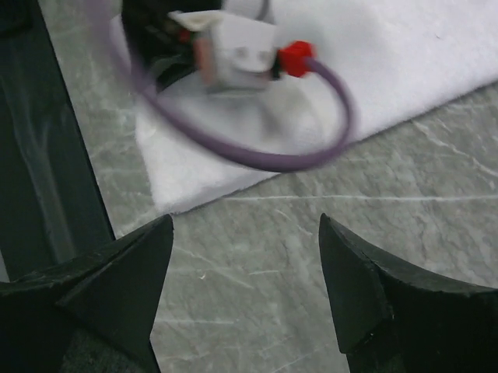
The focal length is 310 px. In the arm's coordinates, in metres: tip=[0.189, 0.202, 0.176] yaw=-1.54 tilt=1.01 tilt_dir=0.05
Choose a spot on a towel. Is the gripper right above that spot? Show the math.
Towel: at (407, 56)
Spot straight below the gripper: (258, 224)
Error right in the image ~ 0.159 m
Error up in the image ~ 0.177 m
Image right, in the arm's axes = (cos(yaw), sin(yaw)) = (cos(-1.54), sin(-1.54)) = (0.031, -1.000)
Image up, in the arm's axes = (-sin(yaw), cos(yaw)) = (1.000, 0.031)
Move = error right * image right + error up * image up = 0.159 * (0.031, -1.000) + 0.177 * (1.000, 0.031) = (0.182, -0.154) m
Goal = tip + move = (0.189, 0.202) + (0.182, -0.154) = (0.371, 0.048) m
Length of the move = sqrt(0.182**2 + (-0.154)**2) = 0.238 m
Lined up (within 0.02 m)? 0.238 >= 0.02, so no
